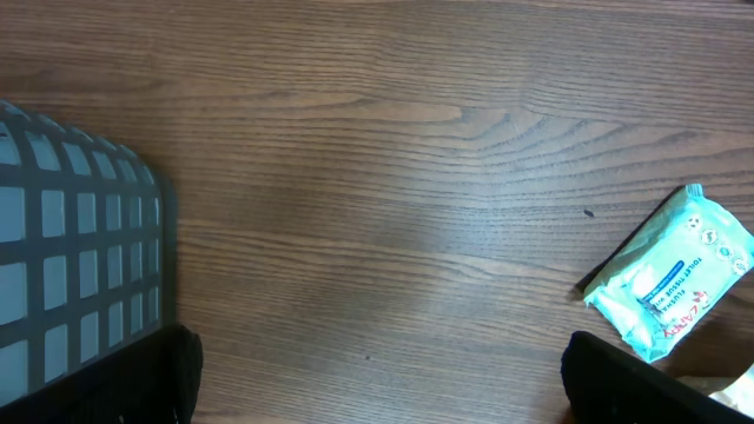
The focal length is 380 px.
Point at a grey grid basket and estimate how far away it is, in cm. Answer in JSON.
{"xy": [83, 213], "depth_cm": 20.7}
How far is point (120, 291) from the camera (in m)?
0.243
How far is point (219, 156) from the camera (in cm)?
33.6
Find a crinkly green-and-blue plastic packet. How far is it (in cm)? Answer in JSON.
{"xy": [668, 276], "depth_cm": 28.3}
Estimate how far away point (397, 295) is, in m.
0.326
